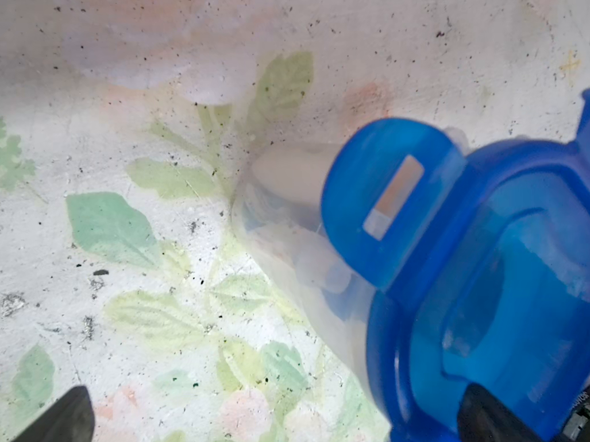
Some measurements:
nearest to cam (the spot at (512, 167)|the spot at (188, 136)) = The spot at (512, 167)
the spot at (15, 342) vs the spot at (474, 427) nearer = The spot at (474, 427)
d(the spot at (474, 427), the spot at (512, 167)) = 6 cm
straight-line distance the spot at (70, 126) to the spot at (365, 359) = 16 cm
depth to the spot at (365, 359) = 10 cm
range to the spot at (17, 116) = 17 cm
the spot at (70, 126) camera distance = 18 cm
